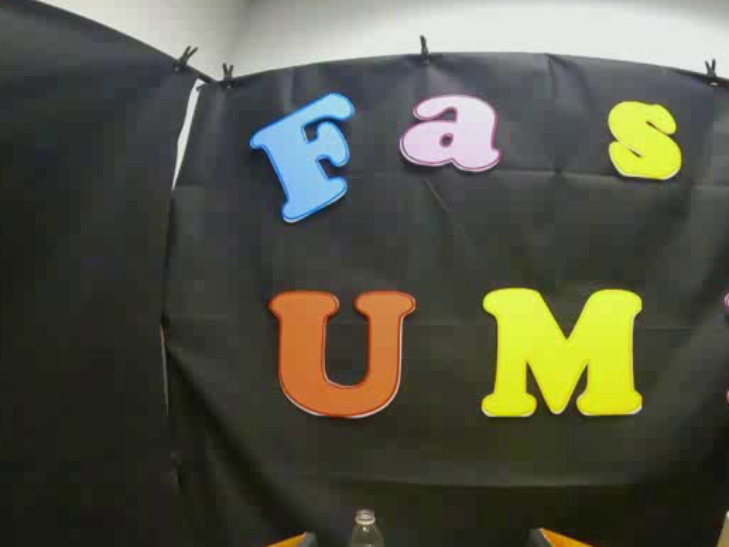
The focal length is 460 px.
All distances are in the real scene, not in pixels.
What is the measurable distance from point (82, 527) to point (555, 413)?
104.5 centimetres

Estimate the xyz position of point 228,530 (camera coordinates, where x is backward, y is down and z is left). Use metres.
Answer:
(-0.894, 0.678, 0.362)

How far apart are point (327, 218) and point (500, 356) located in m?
0.521

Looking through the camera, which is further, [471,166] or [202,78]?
[202,78]

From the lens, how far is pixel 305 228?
3.413 ft

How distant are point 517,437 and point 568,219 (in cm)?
54.6

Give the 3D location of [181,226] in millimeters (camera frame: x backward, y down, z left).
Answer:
(-1070, -144, 461)

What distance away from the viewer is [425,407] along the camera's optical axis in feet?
2.915

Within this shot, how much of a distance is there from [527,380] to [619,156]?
0.624 m

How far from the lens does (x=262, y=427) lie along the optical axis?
3.072ft

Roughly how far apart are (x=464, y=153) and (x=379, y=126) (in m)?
0.221

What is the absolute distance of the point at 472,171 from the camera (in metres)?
0.980

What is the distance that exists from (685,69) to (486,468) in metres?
1.279

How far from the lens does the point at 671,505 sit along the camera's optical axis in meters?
0.663

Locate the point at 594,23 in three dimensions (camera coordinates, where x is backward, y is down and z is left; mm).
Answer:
(-1040, -901, -626)

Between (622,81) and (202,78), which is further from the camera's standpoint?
(202,78)

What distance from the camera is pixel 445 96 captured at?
40.53 inches

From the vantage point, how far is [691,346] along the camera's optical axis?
29.90 inches

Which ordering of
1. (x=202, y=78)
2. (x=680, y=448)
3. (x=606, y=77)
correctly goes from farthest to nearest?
(x=202, y=78), (x=606, y=77), (x=680, y=448)

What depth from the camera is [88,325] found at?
2.644 feet

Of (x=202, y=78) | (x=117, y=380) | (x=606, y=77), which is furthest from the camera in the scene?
(x=202, y=78)

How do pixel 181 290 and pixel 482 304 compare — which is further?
pixel 181 290

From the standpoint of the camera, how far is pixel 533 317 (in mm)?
891
